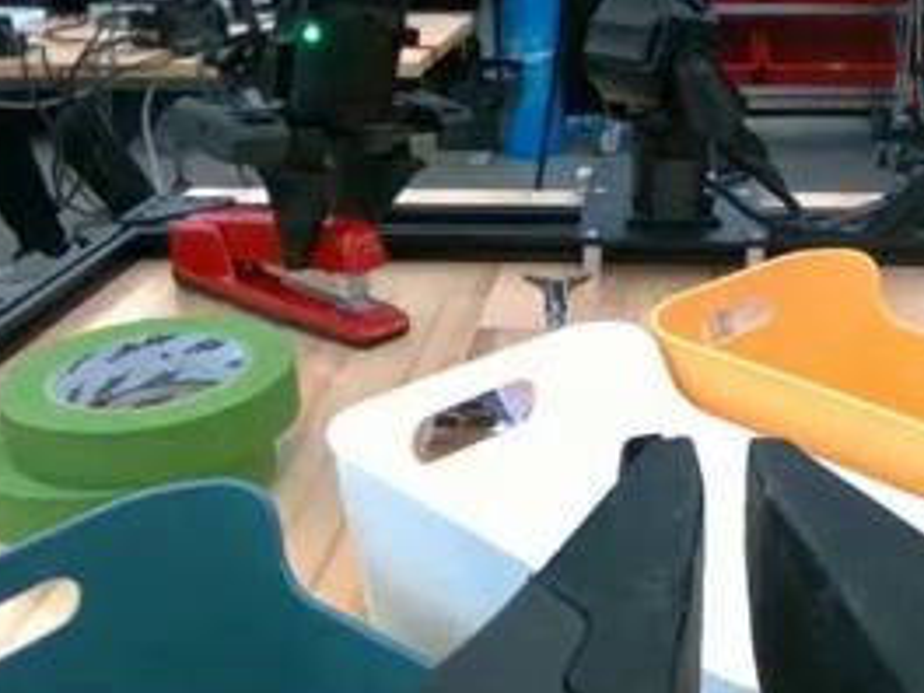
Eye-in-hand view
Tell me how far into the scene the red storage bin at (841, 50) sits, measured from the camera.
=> The estimated depth of the red storage bin at (841, 50) from the camera is 400.5 cm.
